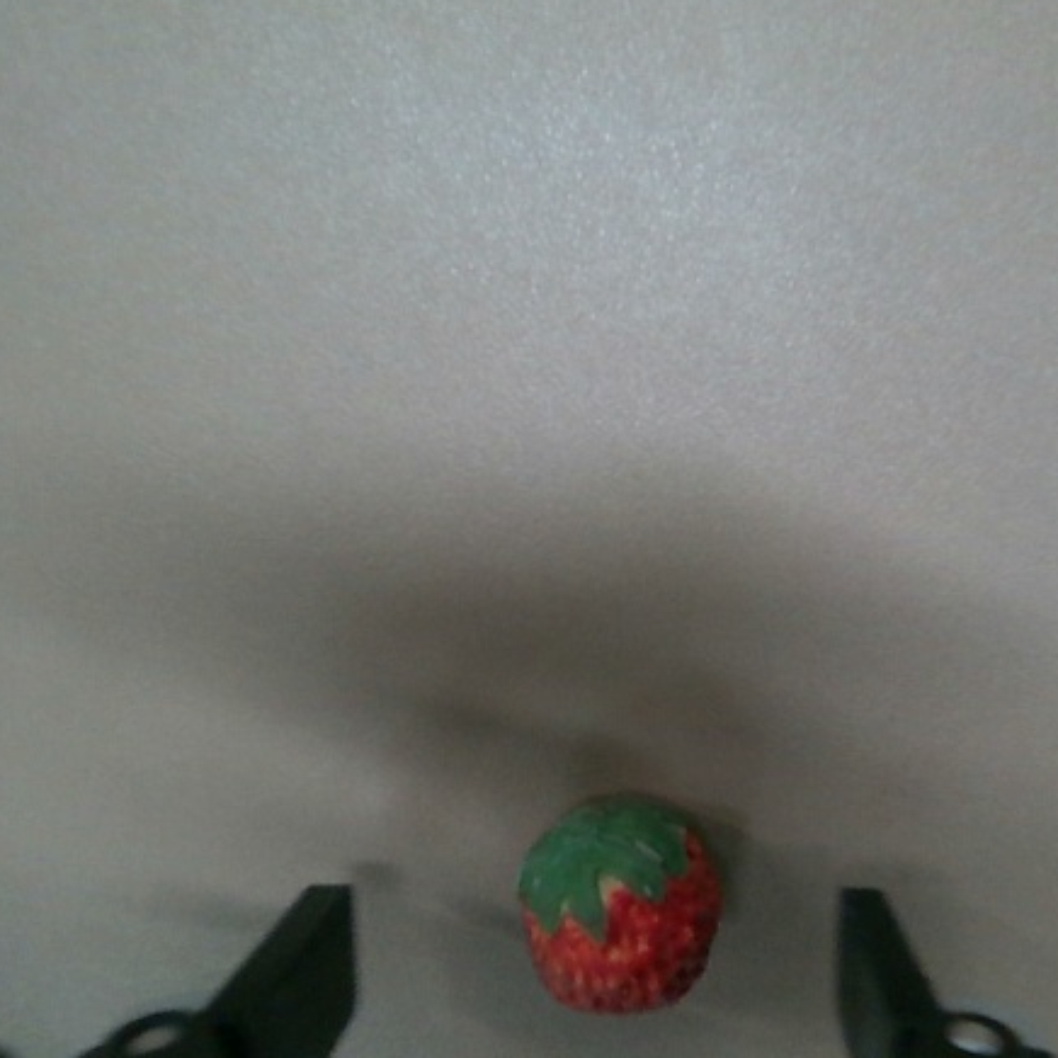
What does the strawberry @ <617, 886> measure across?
0.03 m
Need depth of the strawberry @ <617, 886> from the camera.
0.13 m
